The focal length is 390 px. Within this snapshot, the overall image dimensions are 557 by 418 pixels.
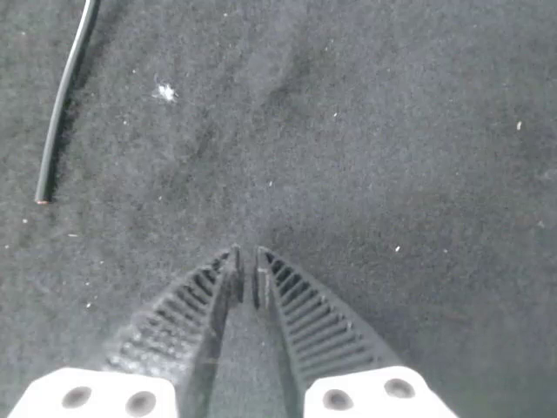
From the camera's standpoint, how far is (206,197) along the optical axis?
0.450ft

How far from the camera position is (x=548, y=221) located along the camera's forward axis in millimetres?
130

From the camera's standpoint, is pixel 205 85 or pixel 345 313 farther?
pixel 205 85

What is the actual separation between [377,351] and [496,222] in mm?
73

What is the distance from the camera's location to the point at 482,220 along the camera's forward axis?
0.431 feet

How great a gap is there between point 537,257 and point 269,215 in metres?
0.089

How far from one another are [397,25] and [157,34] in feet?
0.270

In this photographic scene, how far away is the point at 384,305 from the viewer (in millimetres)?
133

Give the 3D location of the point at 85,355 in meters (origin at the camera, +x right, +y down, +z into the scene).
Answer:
(-0.065, 0.053, 0.137)

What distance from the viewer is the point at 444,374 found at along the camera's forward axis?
0.131m

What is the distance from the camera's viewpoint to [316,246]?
0.133m

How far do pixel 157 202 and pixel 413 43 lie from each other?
103 millimetres

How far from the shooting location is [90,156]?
13.9cm

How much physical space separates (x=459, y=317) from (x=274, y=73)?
10.2 centimetres

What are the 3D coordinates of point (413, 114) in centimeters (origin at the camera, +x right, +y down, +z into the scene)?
(4.7, -3.0, 13.5)

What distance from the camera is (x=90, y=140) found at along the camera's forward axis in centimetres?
14.0

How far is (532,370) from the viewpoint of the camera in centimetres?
12.8

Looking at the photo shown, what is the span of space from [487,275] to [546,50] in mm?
78

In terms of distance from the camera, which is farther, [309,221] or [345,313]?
[309,221]

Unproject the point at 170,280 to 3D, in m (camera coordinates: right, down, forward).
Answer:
(-0.035, 0.026, 0.134)
